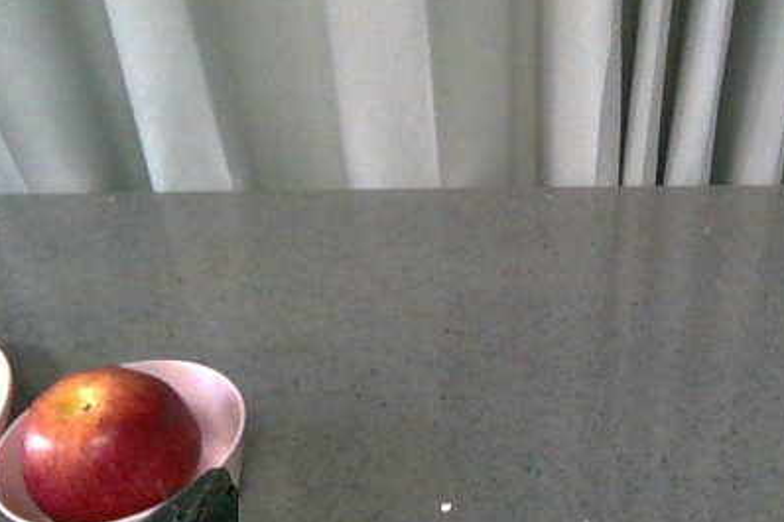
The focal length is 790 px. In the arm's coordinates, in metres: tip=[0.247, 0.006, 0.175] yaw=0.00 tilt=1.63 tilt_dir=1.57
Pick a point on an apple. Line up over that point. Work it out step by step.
Apple: at (111, 442)
Where the gripper would land: below the image
Error right in the image ~ -0.184 m
Error up in the image ~ 0.205 m
Image right, in the arm's axes = (cos(yaw), sin(yaw)) = (cos(0.00), sin(0.00)) = (1.000, 0.000)
Image up, in the arm's axes = (-sin(yaw), cos(yaw)) = (0.000, 1.000)
Move = error right * image right + error up * image up = -0.184 * (1.000, 0.000) + 0.205 * (0.000, 1.000) = (-0.184, 0.205) m
New position = tip + move = (0.247, 0.006) + (-0.184, 0.205) = (0.063, 0.211) m
Distance to move = sqrt((-0.184)**2 + 0.205**2) = 0.275 m
Already lined up (within 0.02 m)? 0.275 >= 0.02, so no
